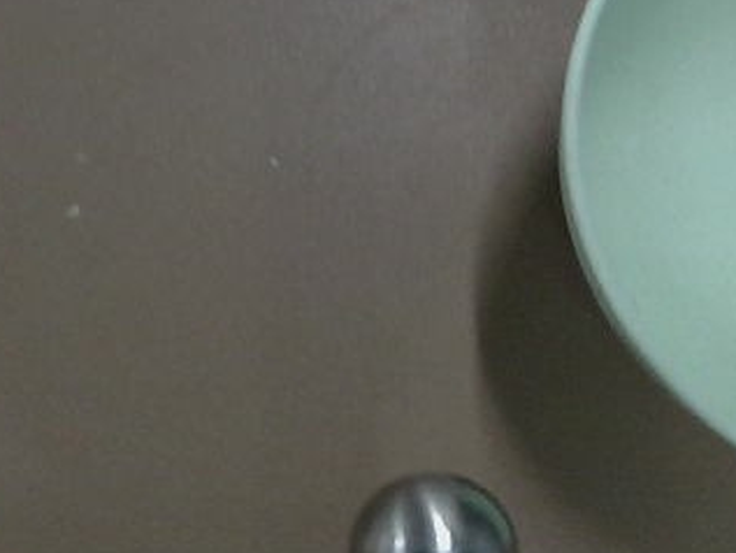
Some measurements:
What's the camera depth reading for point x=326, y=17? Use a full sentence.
From the lens, point x=326, y=17 is about 25.1 centimeters away.
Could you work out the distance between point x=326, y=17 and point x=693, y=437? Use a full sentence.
The vector from point x=326, y=17 to point x=693, y=437 has a length of 12.8 centimeters.
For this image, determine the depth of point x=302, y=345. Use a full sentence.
The estimated depth of point x=302, y=345 from the camera is 24.3 centimeters.
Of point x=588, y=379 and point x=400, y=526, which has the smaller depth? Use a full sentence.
Between point x=400, y=526 and point x=588, y=379, the nearer to the camera turns out to be point x=400, y=526.
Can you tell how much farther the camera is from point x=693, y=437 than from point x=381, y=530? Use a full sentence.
The distance from the camera to point x=693, y=437 minus the distance to point x=381, y=530 comes out to 9.9 centimeters.
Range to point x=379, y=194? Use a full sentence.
The z-distance from the camera to point x=379, y=194 is 24.7 centimeters.
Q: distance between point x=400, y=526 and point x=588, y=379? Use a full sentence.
Measured in 3D, the distance from point x=400, y=526 to point x=588, y=379 is 11.1 centimeters.
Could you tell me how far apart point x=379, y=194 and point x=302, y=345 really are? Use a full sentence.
The segment joining point x=379, y=194 and point x=302, y=345 has a length of 3.9 centimeters.
